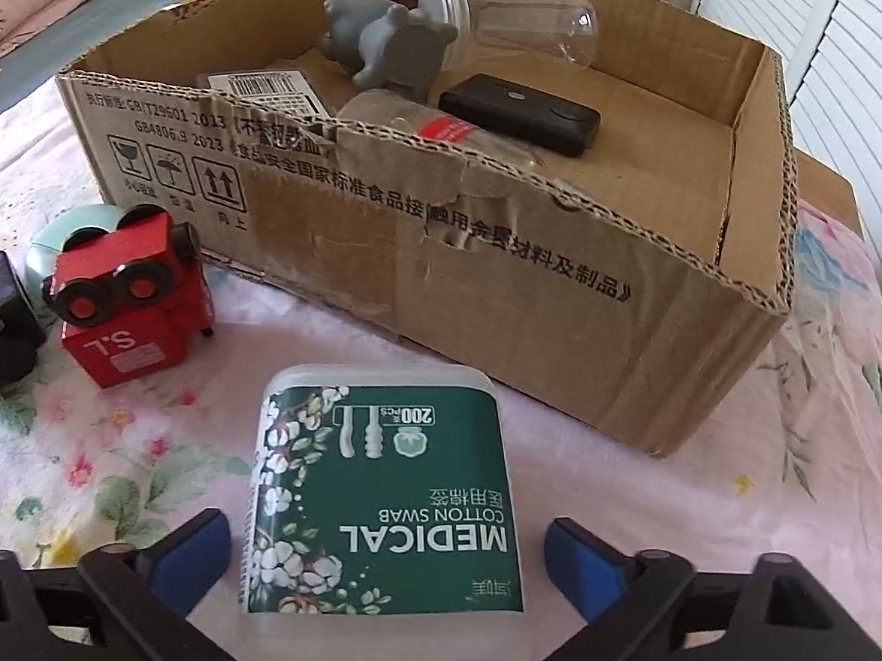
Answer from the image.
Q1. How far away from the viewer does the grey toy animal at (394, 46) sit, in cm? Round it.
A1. 21 cm

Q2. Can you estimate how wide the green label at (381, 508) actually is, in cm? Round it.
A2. 6 cm

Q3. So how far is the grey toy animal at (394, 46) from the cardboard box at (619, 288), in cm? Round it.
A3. 16 cm

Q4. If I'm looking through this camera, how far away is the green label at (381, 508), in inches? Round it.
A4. 5 in

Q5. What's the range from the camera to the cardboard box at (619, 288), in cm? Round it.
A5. 12 cm

